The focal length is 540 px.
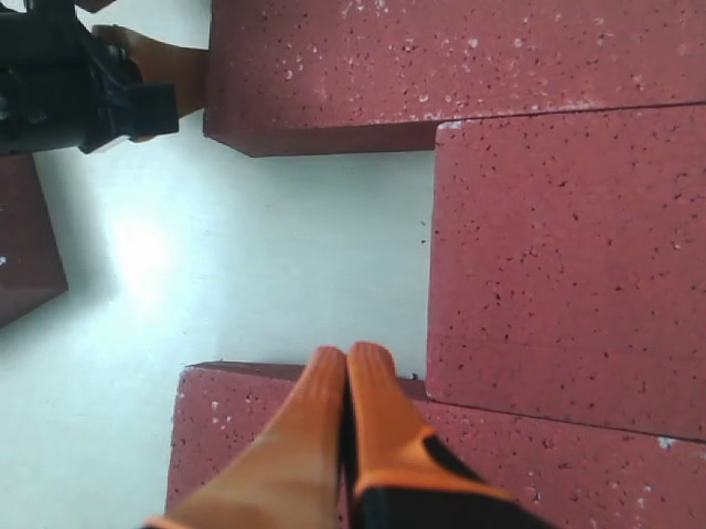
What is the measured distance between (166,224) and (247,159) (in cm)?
6.9

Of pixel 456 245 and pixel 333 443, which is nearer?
pixel 333 443

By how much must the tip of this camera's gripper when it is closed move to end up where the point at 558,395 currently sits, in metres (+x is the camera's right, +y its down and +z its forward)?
(0.078, 0.026, 0.085)

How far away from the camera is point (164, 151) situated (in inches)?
13.86

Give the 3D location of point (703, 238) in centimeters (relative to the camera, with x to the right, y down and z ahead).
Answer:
(12.5, -0.1, 19.5)

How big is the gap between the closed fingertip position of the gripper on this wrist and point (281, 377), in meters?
0.149

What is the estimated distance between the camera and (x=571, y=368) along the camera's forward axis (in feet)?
0.671

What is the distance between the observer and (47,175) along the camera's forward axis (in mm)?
387

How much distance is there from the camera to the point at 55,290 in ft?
1.181

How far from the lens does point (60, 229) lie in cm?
37.8

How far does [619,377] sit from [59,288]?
0.334m

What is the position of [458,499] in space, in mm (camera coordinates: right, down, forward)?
(13, 30, 64)

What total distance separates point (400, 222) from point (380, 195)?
0.063 feet

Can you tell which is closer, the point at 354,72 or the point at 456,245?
the point at 456,245

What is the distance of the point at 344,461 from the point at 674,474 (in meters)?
0.148

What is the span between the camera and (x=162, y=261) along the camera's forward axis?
34.4 cm

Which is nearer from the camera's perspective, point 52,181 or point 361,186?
point 361,186

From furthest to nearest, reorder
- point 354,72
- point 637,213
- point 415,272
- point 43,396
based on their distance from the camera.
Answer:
point 43,396 > point 415,272 > point 354,72 > point 637,213

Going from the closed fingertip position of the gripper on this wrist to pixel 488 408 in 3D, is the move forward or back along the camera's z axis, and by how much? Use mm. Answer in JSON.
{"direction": "forward", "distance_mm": 94}

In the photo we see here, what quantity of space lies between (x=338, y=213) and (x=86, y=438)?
0.727ft

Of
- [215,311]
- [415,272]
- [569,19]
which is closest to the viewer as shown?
[569,19]

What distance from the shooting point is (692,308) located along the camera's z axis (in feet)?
0.634

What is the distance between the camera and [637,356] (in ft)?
0.647

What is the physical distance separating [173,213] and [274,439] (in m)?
0.288

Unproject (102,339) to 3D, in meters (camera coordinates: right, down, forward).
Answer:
(-0.162, 0.064, 0.356)

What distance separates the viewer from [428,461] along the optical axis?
0.074 m

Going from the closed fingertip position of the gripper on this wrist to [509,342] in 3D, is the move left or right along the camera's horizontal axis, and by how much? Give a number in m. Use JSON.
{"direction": "right", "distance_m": 0.062}
